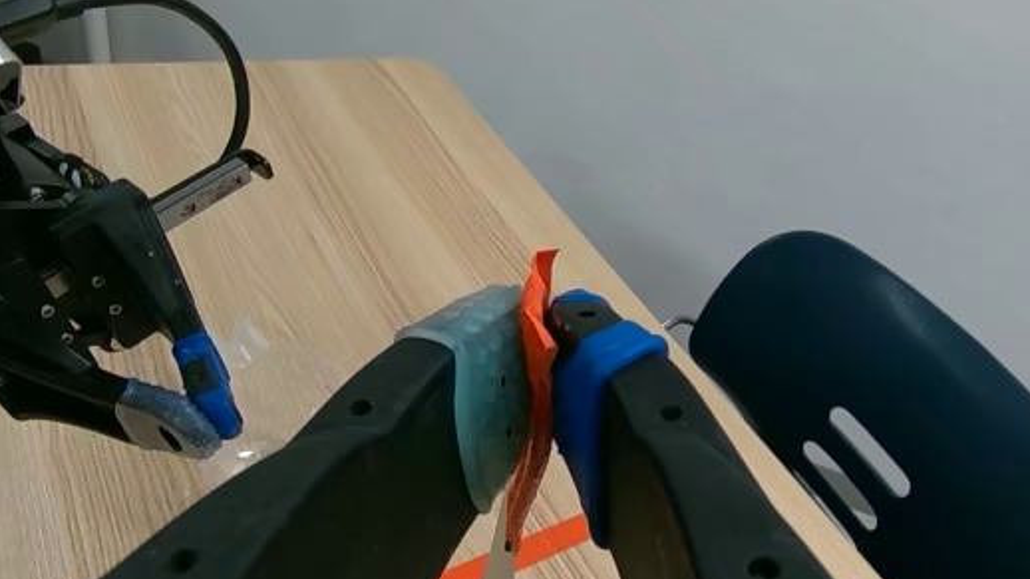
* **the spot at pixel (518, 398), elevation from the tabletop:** 0.375 metres.
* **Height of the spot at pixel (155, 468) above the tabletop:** 0.000 metres.
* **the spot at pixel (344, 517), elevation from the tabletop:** 0.392 metres.
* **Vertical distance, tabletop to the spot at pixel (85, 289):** 0.235 metres.
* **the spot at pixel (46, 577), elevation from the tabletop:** 0.000 metres.
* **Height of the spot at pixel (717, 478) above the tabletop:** 0.405 metres.
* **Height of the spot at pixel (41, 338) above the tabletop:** 0.223 metres.
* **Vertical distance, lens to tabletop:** 0.464 metres.
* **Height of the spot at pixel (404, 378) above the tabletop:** 0.391 metres.
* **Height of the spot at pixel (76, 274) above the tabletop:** 0.241 metres.
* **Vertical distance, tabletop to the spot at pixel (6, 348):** 0.221 metres.
